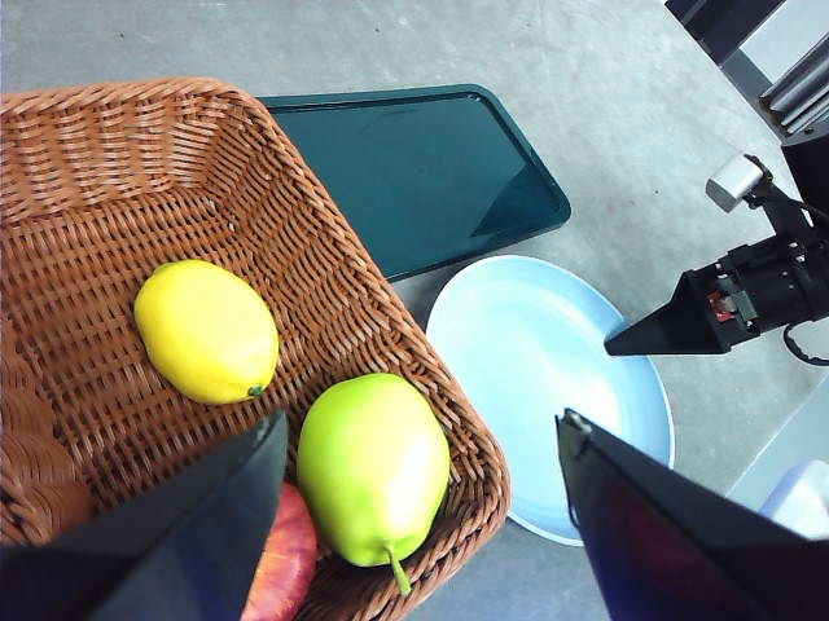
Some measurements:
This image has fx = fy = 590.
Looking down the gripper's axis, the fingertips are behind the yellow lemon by 13.4 cm.
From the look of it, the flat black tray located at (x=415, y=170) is 47.1 cm from the camera.
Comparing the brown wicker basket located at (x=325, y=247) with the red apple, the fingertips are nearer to the red apple.
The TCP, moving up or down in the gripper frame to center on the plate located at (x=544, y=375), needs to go 12.1 cm down.
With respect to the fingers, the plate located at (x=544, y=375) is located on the right.
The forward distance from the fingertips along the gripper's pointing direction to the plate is 26.8 cm.
